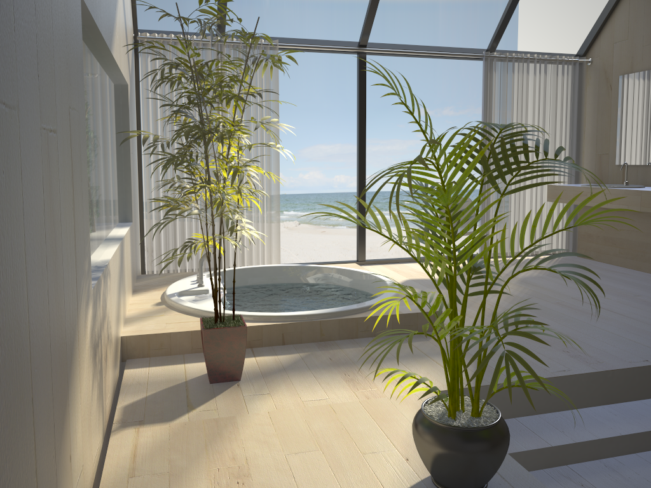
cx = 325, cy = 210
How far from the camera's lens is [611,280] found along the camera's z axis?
4.80 meters

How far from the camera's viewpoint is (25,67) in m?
1.08

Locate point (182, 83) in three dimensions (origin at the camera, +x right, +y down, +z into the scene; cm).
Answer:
(-68, -61, 269)

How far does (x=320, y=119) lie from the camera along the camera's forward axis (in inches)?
619

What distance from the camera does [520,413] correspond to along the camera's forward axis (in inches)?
103

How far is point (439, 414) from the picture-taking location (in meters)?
1.75

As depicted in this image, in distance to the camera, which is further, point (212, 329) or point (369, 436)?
point (212, 329)

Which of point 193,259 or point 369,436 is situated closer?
point 369,436

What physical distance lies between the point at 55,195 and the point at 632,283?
15.4 ft

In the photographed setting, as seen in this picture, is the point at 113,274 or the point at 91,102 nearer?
the point at 91,102

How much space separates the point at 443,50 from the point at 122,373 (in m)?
4.24

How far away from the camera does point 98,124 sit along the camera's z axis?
261 cm

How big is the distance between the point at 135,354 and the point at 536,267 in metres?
2.16

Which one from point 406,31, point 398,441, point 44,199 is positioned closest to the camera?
point 44,199

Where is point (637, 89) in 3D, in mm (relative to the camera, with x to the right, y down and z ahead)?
(2944, -1141, 5303)

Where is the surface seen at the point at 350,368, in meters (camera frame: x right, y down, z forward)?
(0.12, 0.78, 2.78)

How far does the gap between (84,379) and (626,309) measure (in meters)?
3.54

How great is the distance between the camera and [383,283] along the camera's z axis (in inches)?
161

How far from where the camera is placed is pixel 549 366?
9.15 ft

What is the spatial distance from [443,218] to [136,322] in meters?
3.22

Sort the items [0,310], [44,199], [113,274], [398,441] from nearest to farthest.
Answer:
[0,310] < [44,199] < [398,441] < [113,274]

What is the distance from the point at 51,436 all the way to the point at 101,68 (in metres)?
2.02

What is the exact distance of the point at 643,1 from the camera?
524cm
